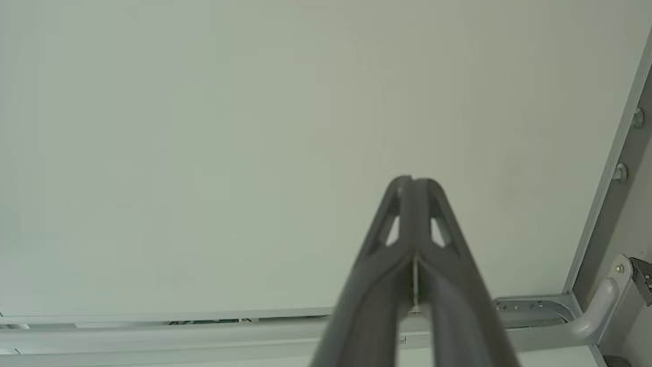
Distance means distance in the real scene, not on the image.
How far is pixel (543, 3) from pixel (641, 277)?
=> around 0.457 meters
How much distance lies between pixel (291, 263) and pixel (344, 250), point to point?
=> around 0.102 meters
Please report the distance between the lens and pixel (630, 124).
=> around 0.628 meters
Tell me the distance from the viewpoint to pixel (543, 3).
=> around 0.536 meters
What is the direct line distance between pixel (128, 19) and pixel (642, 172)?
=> around 0.842 meters
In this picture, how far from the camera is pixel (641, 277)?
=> around 0.626 meters
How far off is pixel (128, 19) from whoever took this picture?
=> around 0.600 meters
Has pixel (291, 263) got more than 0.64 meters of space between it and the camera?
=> yes
